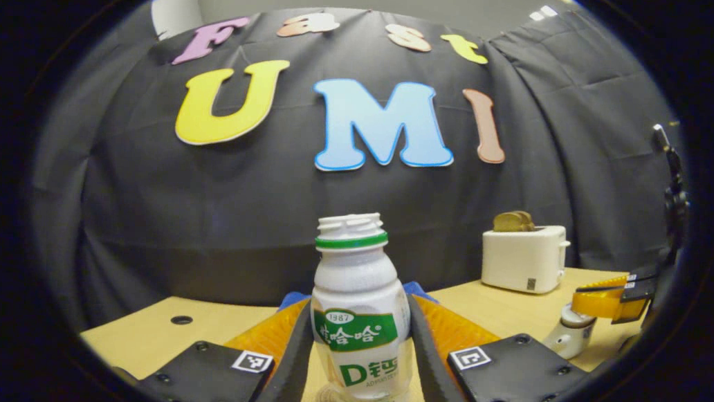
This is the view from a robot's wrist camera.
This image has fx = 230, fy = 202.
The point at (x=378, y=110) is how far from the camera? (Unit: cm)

54.2 centimeters

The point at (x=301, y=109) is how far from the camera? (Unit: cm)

51.1 centimeters

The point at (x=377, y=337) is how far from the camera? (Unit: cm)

9.2 centimeters

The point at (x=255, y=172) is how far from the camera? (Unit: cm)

47.3 centimeters

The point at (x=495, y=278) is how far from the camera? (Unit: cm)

45.0 centimeters

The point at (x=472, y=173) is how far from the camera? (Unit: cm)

58.3 centimeters

